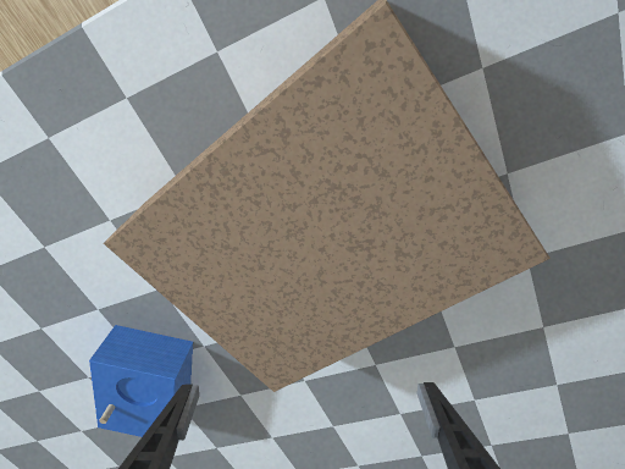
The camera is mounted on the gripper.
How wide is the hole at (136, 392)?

30 millimeters.

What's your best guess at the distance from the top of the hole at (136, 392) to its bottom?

3 millimeters.

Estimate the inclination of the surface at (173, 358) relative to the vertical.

0 degrees.

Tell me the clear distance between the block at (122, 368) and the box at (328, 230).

64 millimeters.

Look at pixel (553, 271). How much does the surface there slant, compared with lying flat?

0 degrees.

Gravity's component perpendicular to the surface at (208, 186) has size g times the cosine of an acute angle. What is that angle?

0 degrees.

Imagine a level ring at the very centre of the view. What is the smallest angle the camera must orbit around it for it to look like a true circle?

31 degrees.

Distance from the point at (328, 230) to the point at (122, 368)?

186 millimeters.

